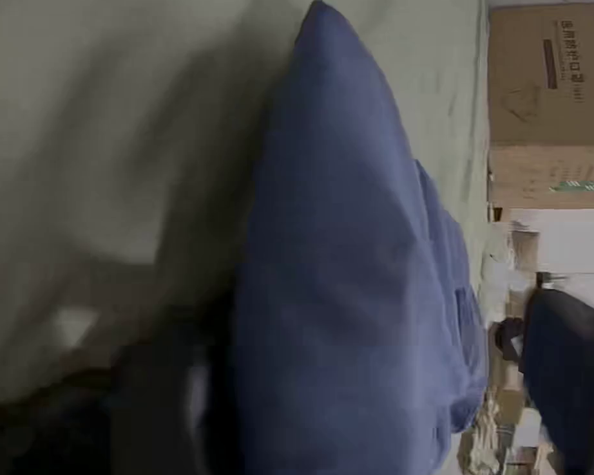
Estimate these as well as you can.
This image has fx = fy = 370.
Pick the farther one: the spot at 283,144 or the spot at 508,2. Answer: the spot at 508,2
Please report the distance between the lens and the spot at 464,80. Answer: approx. 419 mm
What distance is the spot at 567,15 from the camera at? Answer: approx. 822 mm
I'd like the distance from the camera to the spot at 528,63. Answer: approx. 867 mm
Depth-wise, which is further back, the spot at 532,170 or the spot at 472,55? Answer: the spot at 532,170
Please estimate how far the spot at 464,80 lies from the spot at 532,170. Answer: approx. 711 mm
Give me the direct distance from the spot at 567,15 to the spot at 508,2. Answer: approx. 223 mm
